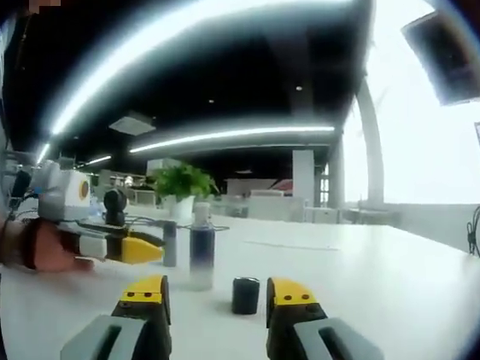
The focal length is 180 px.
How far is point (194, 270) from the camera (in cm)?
22.6
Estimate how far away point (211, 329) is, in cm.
14.1
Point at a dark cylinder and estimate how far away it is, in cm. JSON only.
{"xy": [245, 287], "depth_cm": 17.3}
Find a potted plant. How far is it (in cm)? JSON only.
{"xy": [180, 182], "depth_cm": 91.2}
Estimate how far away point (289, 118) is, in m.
3.246
